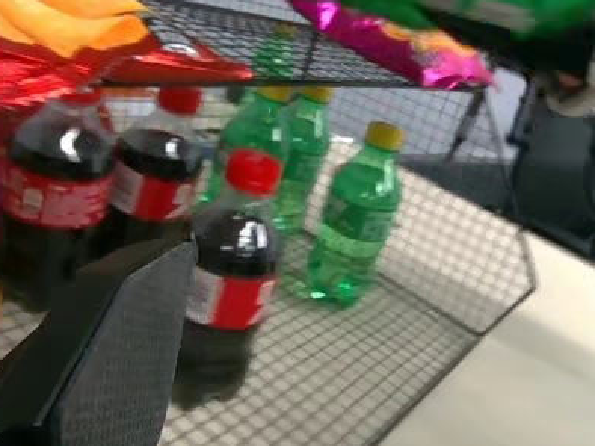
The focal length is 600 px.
Answer this for the image: the surface at (44, 354) closer to the camera than the surface at (163, 141)?
yes
What's the camera's distance to the surface at (414, 384)? Answer in a sentence.
It's 42.9 cm away.
Depth of the surface at (44, 297) from the viewer? Answer in a sentence.
I'd estimate 36.5 cm.
Find the depth of the surface at (212, 209). Tell me briefly.
31.5 cm.
Does the camera see the surface at (388, 34) from a shorter distance than the surface at (132, 265)?
no
How far is the surface at (44, 297) away from the surface at (414, 384)? Tell me briefly.
Roughly 25.4 cm in a straight line.
Measure the surface at (388, 34) to the surface at (44, 354), straight line. Tell me briefly.
Somewhere around 34.9 cm.
